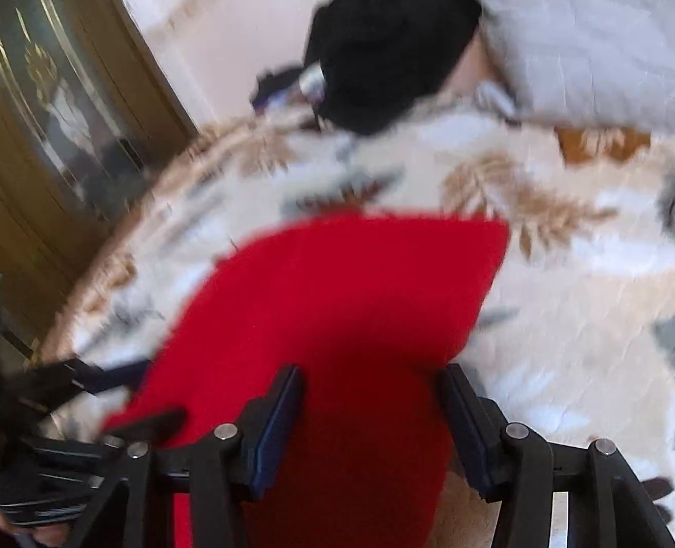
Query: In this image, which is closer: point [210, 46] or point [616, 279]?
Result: Point [616, 279] is closer.
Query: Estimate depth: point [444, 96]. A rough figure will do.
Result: It's 17 inches away.
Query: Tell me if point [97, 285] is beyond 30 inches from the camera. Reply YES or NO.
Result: NO
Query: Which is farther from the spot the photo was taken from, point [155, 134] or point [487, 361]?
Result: Point [155, 134] is further away.
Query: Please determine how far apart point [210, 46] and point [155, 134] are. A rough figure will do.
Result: About 15 inches, straight-line.
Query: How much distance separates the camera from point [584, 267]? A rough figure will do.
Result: Its depth is about 7 inches.
